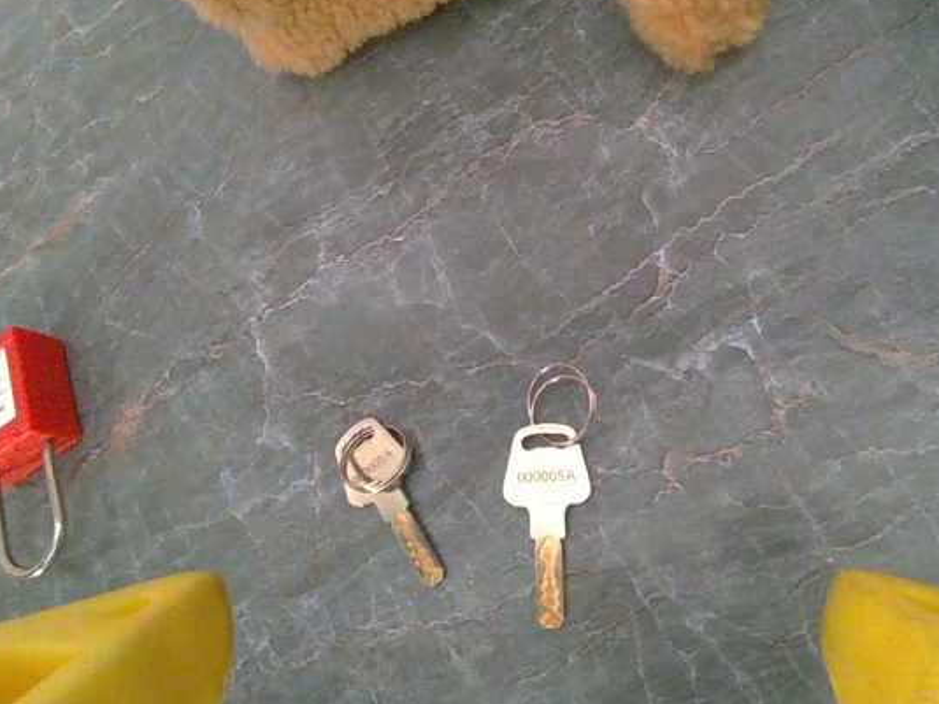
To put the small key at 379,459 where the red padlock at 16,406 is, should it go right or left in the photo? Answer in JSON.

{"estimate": "left"}

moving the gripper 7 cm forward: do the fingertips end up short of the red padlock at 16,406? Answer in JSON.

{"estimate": true}

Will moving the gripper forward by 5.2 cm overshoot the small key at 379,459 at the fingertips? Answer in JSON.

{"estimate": false}

